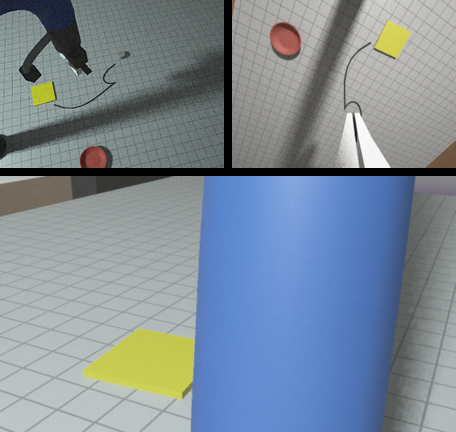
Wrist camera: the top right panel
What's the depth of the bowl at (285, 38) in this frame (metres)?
0.319
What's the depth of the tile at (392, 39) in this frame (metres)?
0.328
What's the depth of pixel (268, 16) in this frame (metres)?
0.302
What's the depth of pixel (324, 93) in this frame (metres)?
0.389
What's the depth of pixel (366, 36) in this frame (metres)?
0.328
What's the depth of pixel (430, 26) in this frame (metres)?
0.324
